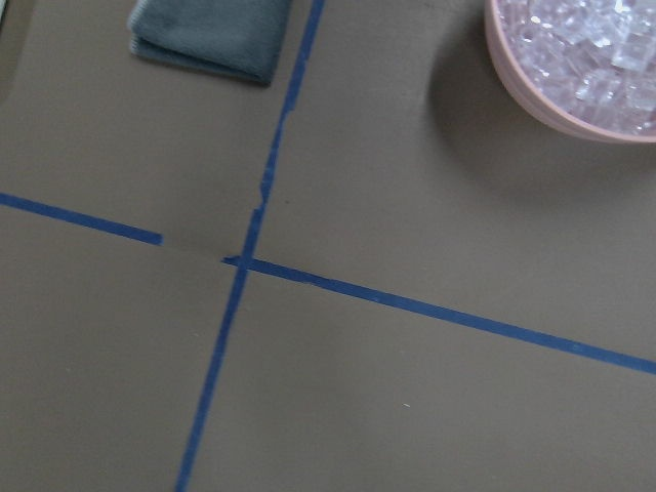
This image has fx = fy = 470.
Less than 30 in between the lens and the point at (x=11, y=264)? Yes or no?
yes

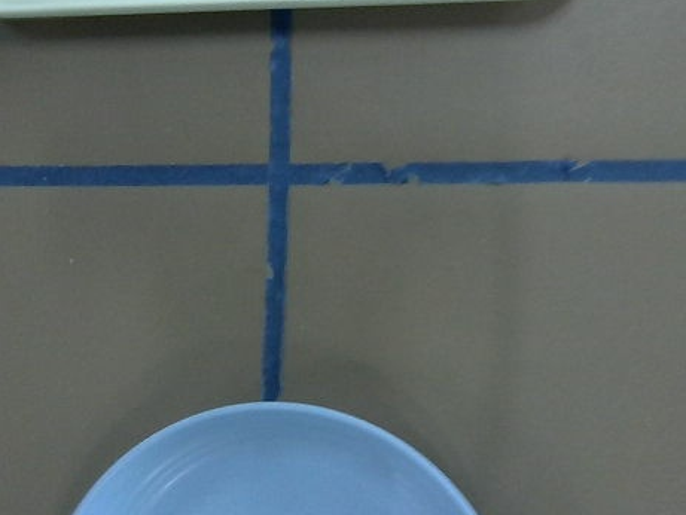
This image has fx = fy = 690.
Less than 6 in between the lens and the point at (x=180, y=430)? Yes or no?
no

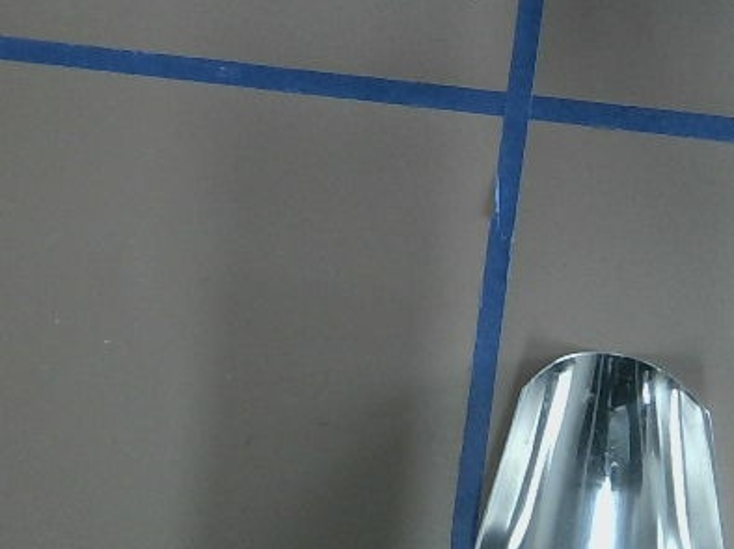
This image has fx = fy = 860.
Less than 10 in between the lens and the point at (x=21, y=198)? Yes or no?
no

